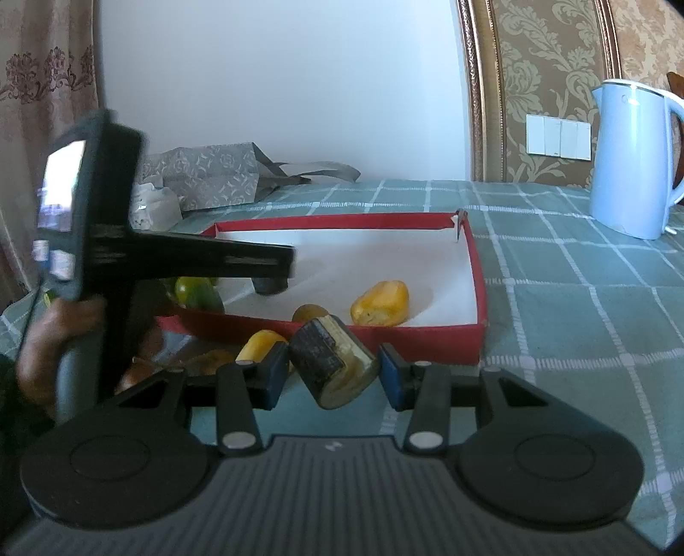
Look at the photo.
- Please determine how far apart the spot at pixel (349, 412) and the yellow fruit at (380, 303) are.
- about 84 millimeters
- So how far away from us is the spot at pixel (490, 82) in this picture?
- about 534 millimeters
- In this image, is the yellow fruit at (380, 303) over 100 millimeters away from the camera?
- yes
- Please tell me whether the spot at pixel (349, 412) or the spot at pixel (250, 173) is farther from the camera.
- the spot at pixel (250, 173)
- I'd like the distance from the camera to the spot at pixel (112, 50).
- about 794 millimeters
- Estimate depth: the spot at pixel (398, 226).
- about 358 millimeters
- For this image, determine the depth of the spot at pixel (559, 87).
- about 487 millimeters
